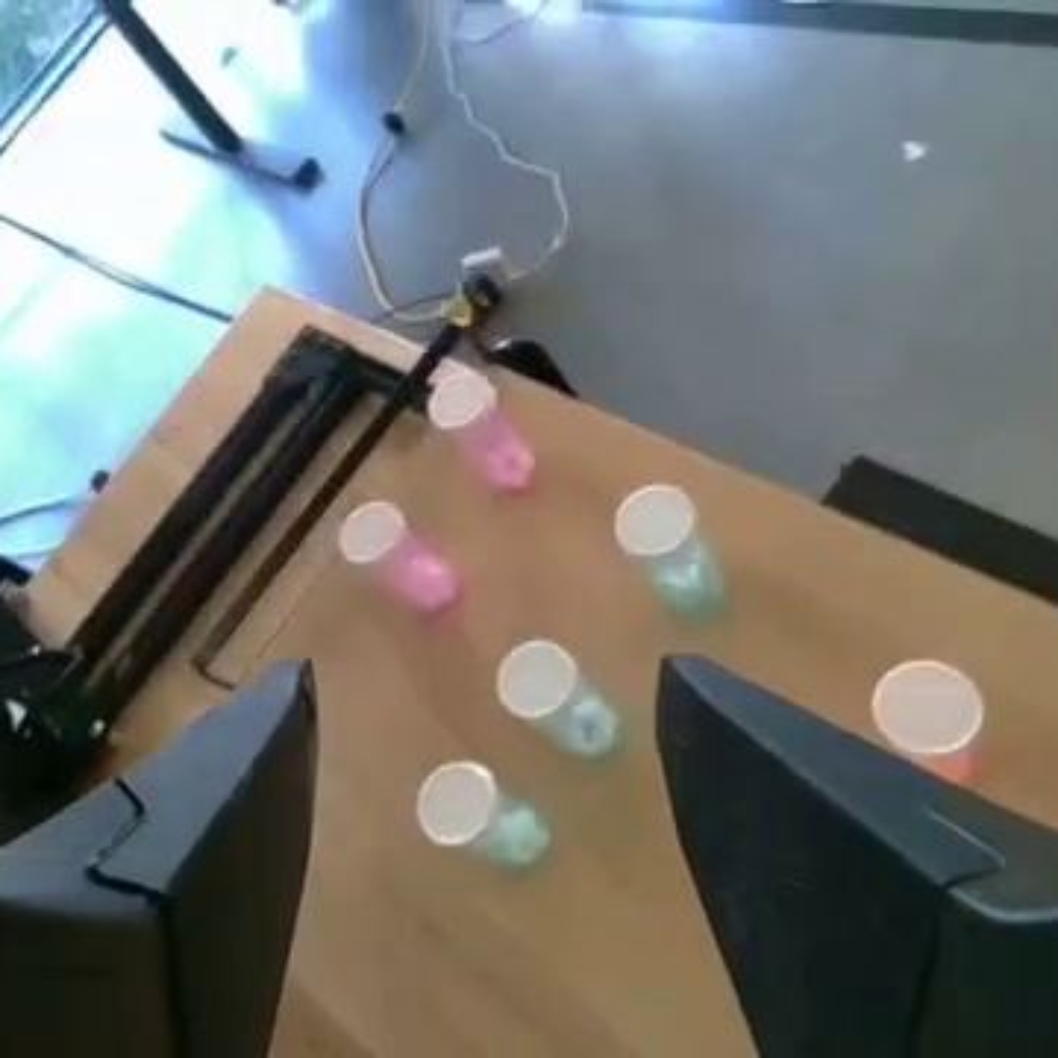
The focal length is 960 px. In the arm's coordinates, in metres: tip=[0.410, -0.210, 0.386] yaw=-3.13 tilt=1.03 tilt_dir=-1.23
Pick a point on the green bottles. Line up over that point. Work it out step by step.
Green bottles: at (548, 700)
Where the gripper would land: (840, 980)
Offset right in the image ≈ -0.061 m
Offset up in the image ≈ 0.079 m
Image right, in the arm's axes = (cos(yaw), sin(yaw)) = (cos(-3.13), sin(-3.13)) = (-1.000, -0.012)
Image up, in the arm's axes = (-sin(yaw), cos(yaw)) = (0.012, -1.000)
Move = offset right * image right + offset up * image up = -0.061 * (-1.000, -0.012) + 0.079 * (0.012, -1.000) = (0.062, -0.078) m
Target = tip + move = (0.410, -0.210) + (0.062, -0.078) = (0.472, -0.288) m
Distance to move = sqrt(0.062^2 + (-0.078)^2) = 0.100 m
Lined up to begin with (within 0.02 m)? 0.100 >= 0.02, so no
